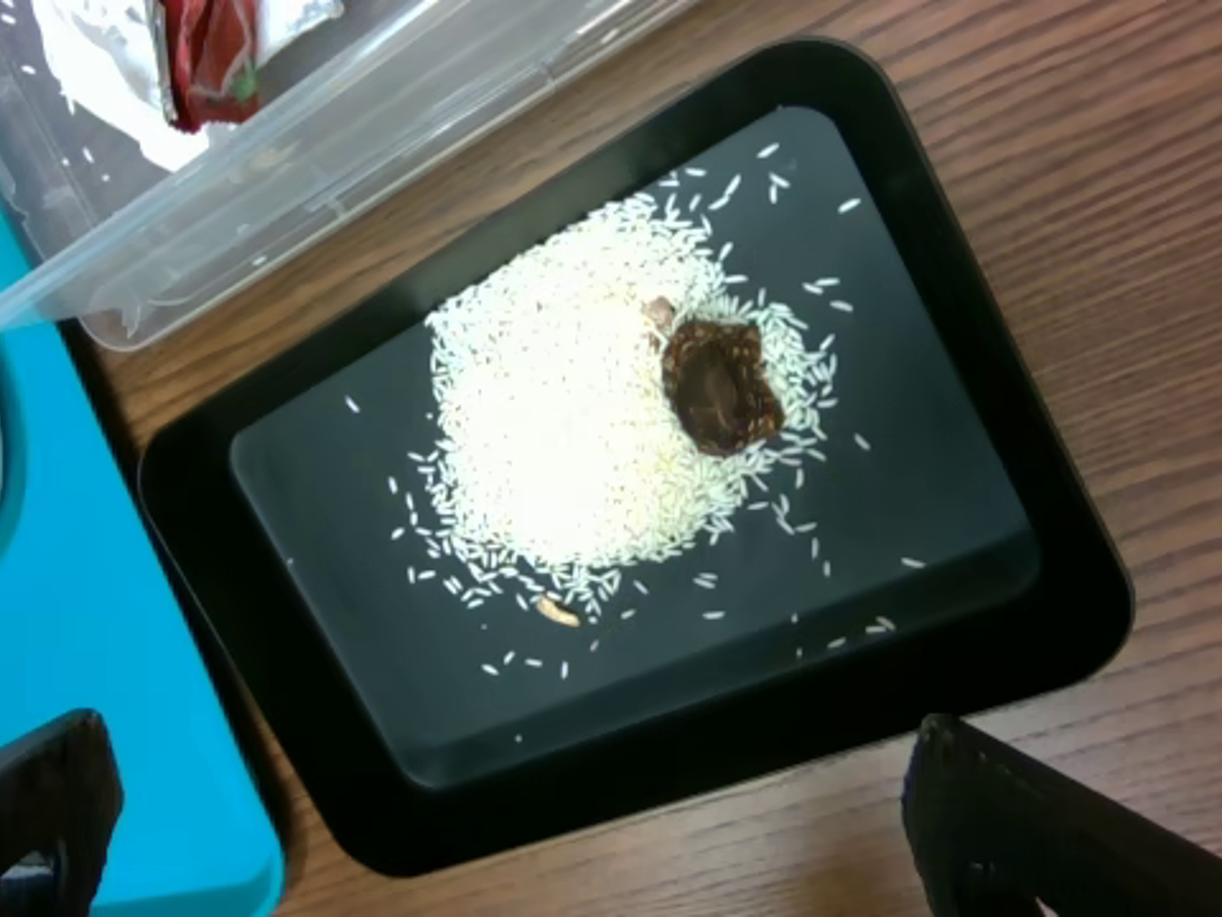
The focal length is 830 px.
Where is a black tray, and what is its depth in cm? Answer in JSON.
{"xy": [459, 762], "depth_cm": 33.1}
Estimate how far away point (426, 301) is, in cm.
28.7
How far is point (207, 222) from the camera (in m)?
0.28
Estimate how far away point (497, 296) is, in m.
0.28
